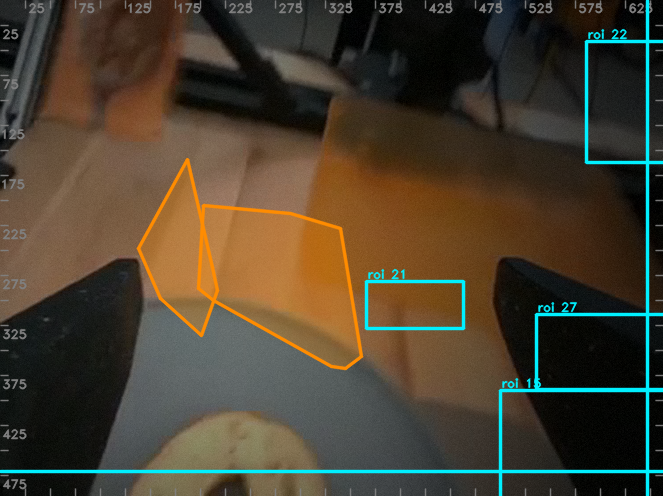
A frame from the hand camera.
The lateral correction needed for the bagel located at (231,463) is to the left.
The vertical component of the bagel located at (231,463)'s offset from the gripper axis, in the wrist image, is 173 millimeters down.
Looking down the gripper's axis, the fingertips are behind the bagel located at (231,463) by 119 millimeters.
